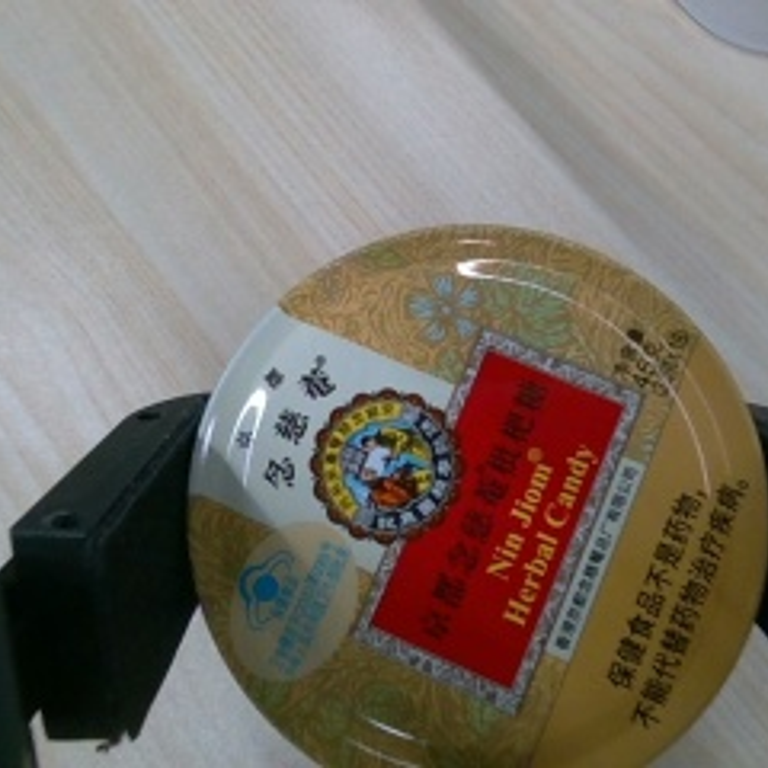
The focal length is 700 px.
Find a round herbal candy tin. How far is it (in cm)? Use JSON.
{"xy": [481, 510], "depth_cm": 6.9}
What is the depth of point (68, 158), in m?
0.16
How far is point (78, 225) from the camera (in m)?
0.15
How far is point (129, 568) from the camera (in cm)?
6.8
